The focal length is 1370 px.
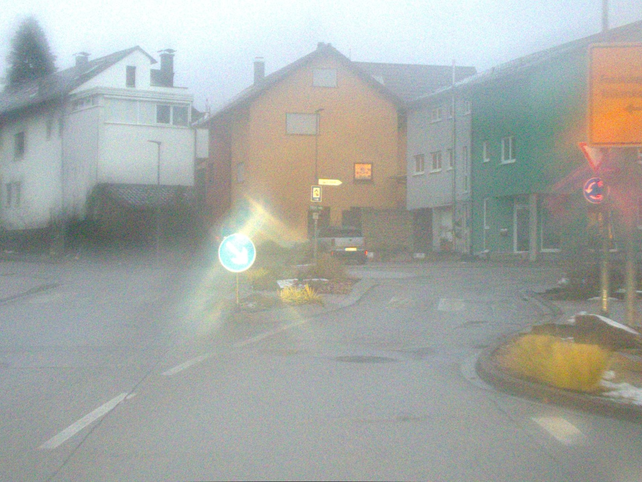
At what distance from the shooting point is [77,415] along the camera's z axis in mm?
10912

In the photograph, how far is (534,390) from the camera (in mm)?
12818

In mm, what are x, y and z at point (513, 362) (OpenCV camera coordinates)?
(2198, 1378, 15762)

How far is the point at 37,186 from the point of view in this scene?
2675 inches

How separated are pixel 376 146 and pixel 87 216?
20.9 metres

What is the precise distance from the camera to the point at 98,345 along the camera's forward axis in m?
17.1

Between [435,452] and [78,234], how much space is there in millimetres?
54052

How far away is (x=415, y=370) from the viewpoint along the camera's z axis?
15.0 metres

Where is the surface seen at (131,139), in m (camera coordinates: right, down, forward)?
(-8.39, -4.47, 60.58)

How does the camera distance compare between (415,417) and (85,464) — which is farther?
(415,417)

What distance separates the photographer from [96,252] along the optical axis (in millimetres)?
60415

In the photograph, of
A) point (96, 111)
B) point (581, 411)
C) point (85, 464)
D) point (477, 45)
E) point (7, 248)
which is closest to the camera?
point (85, 464)

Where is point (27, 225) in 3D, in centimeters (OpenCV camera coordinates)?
(-1480, -77, 6896)

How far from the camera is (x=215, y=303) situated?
21.7 meters

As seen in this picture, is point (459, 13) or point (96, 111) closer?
point (459, 13)

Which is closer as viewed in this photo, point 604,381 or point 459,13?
point 604,381

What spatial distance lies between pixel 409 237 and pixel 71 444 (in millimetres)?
54511

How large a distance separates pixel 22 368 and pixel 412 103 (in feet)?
211

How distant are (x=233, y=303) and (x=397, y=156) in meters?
56.4

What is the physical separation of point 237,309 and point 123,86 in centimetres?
4391

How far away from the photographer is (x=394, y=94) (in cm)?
7771

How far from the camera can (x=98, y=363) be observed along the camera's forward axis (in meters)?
15.2

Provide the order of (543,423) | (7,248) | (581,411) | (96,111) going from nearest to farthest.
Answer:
(543,423) → (581,411) → (96,111) → (7,248)
